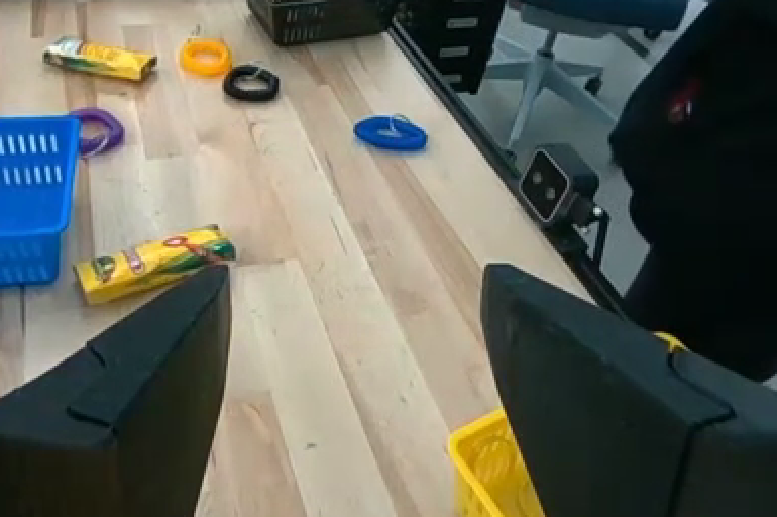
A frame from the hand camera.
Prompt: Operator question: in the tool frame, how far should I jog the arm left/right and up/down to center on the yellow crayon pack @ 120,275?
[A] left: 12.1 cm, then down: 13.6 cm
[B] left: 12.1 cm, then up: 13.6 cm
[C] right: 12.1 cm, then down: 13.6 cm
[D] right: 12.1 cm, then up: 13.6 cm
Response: A

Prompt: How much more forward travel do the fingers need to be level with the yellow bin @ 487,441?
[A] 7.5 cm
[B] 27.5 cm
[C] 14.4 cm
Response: C

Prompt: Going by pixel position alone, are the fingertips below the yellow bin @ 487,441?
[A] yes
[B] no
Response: B

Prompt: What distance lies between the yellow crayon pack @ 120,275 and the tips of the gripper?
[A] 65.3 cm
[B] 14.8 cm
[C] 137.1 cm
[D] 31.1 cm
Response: D

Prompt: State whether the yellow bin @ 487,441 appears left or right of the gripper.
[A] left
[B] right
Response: B

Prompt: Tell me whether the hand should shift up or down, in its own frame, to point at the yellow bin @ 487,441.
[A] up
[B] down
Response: B

